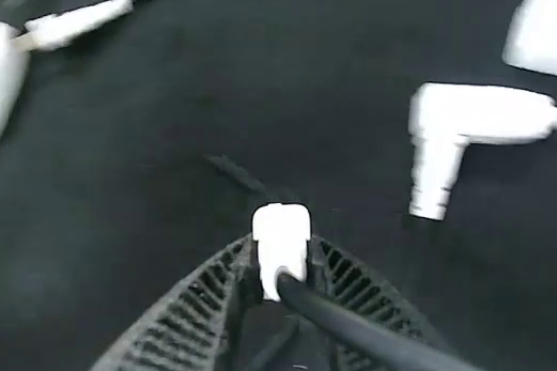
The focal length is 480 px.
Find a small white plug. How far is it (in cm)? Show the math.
Location: (281, 227)
Opposite edges: (258, 252), (307, 252)
Span in pixels = 307 − 258 = 49 px
Actual span ≈ 1.3 cm
Depth = focal length × actual span / span in pixels = 480 × 1.3 / 49 = 12.7 cm
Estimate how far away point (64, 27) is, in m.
0.23
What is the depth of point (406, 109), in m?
0.23
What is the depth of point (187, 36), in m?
0.24
